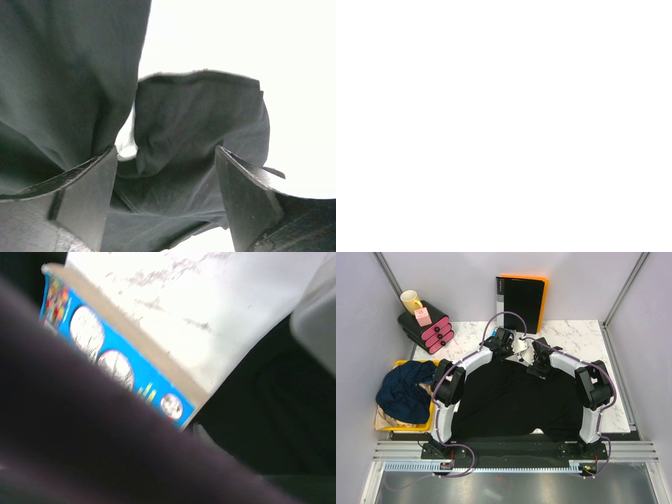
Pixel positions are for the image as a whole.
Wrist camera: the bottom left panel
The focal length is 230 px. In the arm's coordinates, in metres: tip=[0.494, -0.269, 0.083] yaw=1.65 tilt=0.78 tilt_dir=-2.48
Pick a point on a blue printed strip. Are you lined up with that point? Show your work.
Blue printed strip: pixel (106, 360)
Where the gripper would land if lowered vertically: (216, 400)
Offset right in the image ≈ -0.100 m
Offset up in the image ≈ 0.035 m
Image right, in the arm's axes = (cos(yaw), sin(yaw)) = (cos(1.65), sin(1.65)) = (-0.079, 0.997)
Image up, in the arm's axes = (-sin(yaw), cos(yaw)) = (-0.997, -0.079)
Move = offset right · image right + offset up · image up = -0.100 · (-0.079, 0.997) + 0.035 · (-0.997, -0.079) = (-0.027, -0.102) m
Target = tip + move = (0.494, -0.269) + (-0.027, -0.102) = (0.467, -0.371) m
Distance to move = √((-0.027)² + (-0.102)²) = 0.106 m
Lined up (within 0.02 m)? 0.106 ≥ 0.02, so no
